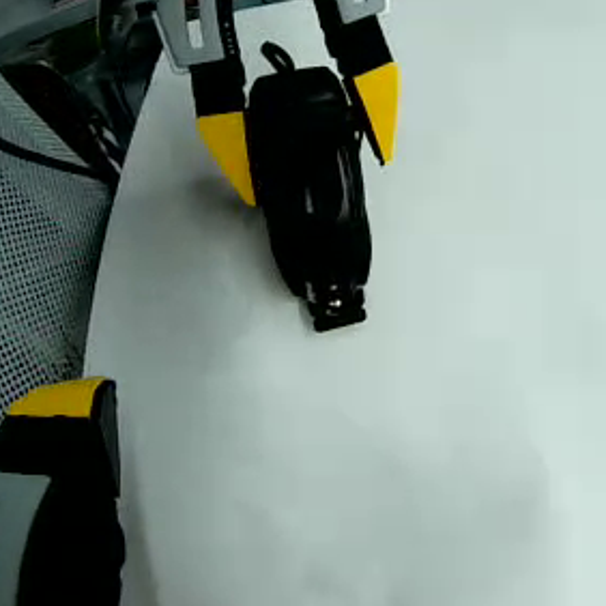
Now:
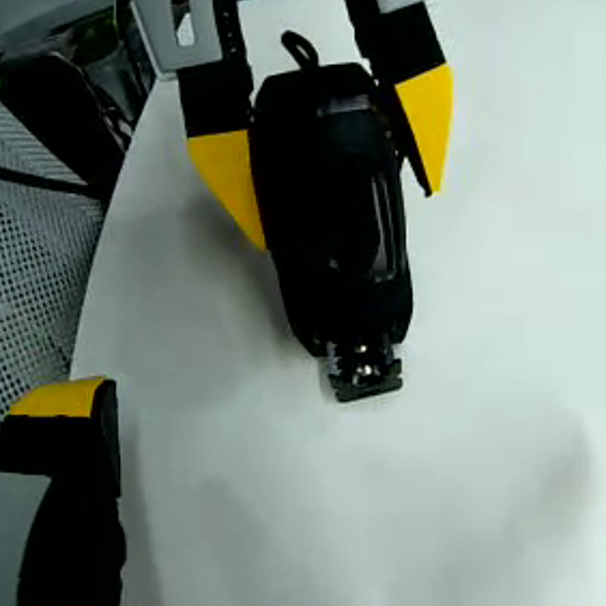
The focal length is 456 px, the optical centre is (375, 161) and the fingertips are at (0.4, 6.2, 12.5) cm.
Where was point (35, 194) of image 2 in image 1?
[50, 176]
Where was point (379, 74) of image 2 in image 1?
[343, 70]
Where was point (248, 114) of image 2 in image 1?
[243, 101]
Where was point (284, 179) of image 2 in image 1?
[271, 149]
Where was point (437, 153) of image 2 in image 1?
[387, 131]
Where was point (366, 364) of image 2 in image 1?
[336, 298]
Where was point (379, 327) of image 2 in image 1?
[347, 270]
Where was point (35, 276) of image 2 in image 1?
[47, 253]
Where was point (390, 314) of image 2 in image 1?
[354, 257]
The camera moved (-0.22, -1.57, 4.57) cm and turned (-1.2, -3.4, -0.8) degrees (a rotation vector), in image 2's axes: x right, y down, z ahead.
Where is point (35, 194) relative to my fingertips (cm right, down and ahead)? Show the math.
Same point in image 1: (50, 176)
Lens distortion: too large to triangulate
Depth by eye ≈ 19.6 cm
Right of the camera ≈ -18.4 cm
Down from the camera ≈ 1.8 cm
Offset = (right, down, depth) - fingertips = (-18.4, 1.8, 19.6) - (0.4, 6.2, 12.5) = (-18.8, -4.4, 7.1) cm
Would closing now pinch that exact spot? no
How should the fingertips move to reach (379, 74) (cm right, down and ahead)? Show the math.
Same point in image 1: (343, 70)
Lens distortion: too large to triangulate
Depth by eye ≈ 15.2 cm
Right of the camera = (x - centre x) · depth / focal length = (379 - 375) · 15.2 / 456 = 0.1 cm
Down from the camera = (y - centre y) · depth / focal length = (74 - 161) · 15.2 / 456 = -2.9 cm
Offset = (right, down, depth) - fingertips = (0.1, -2.9, 15.2) - (0.4, 6.2, 12.5) = (-0.3, -9.1, 2.7) cm
Would closing now pinch that exact spot? no
